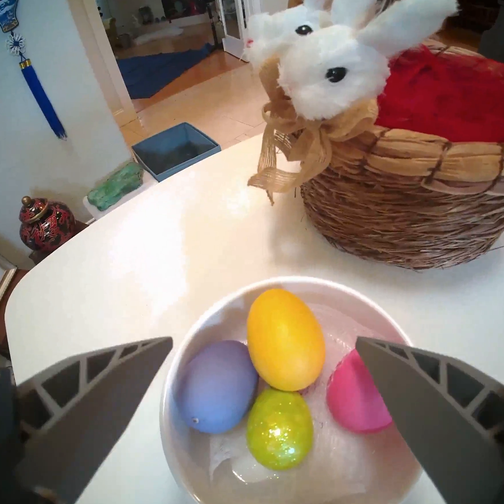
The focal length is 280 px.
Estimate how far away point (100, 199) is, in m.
1.08
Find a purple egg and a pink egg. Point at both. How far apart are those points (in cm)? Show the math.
Purple egg: pixel (215, 387), depth: about 13.3 cm
Pink egg: pixel (354, 400), depth: about 13.2 cm
Gap in the image plane: about 6.8 cm
Depth gap = 13.3 - 13.2 = 0.1 cm
Straight-line distance = sqrt(gap in the image plane^2 + depth gap^2) = sqrt(6.8^2 + 0.1^2) = 6.8 cm
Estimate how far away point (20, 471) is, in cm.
4.1
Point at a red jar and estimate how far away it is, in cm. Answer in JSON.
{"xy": [45, 222], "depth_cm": 90.7}
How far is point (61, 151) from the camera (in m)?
1.05
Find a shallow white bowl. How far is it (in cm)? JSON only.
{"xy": [197, 497], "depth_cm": 11.0}
